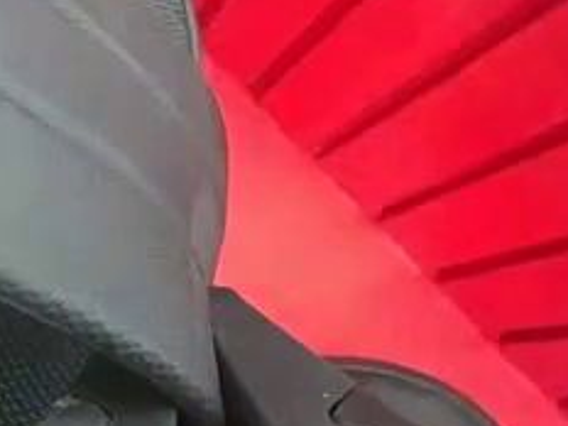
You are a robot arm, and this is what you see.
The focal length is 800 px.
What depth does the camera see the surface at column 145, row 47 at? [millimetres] about 99 millimetres
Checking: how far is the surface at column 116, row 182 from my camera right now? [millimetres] about 85 millimetres
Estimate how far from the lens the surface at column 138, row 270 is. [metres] about 0.083 metres
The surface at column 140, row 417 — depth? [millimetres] about 68 millimetres
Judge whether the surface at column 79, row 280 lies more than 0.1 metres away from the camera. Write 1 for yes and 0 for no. 0
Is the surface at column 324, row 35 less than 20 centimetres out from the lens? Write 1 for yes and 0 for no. 0
